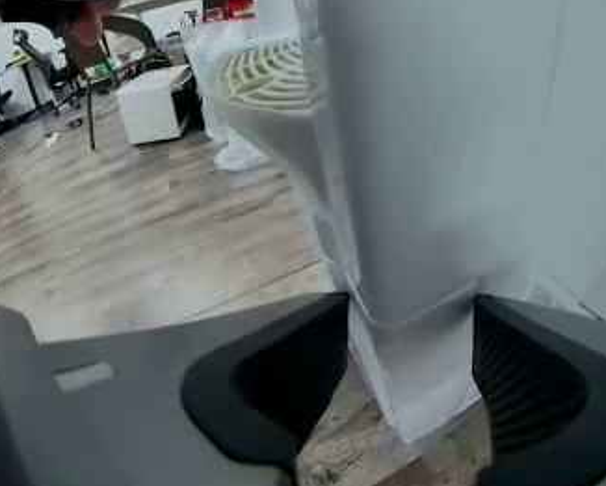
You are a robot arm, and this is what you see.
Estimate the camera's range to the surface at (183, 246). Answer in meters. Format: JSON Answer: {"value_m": 0.746}
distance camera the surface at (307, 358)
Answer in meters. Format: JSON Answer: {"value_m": 0.090}
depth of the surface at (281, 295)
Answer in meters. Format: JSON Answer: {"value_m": 0.579}
